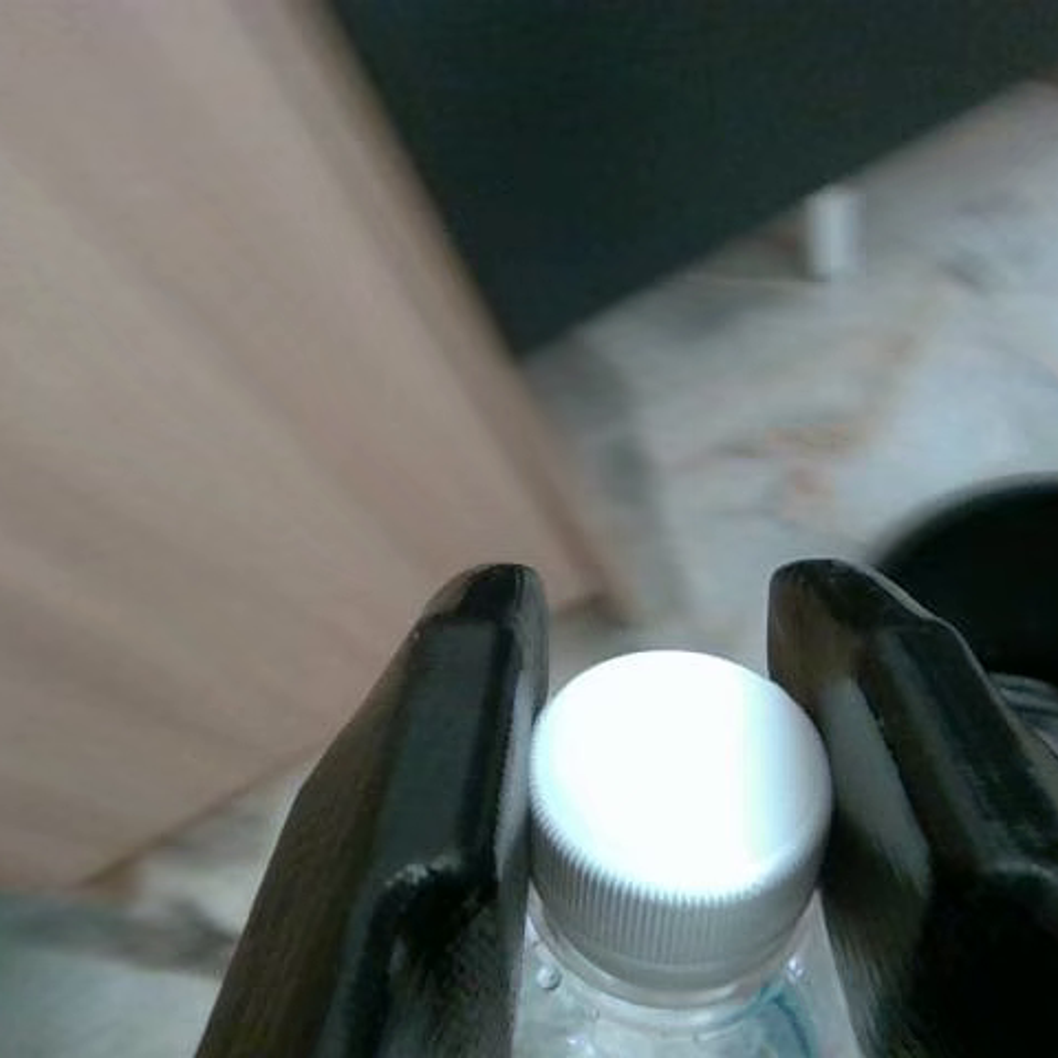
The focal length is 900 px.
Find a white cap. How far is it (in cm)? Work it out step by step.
Pixel: (679, 770)
Opposite edges: (679, 653), (679, 988)
Size in the image = 988 - 653 = 335 px
Real size ≈ 2.9 cm
Depth = focal length * real size / size in the image = 900 * 2.9 / 335 = 7.8 cm
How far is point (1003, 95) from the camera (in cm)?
76.3
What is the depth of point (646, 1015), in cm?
7.9
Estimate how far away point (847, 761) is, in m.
0.073
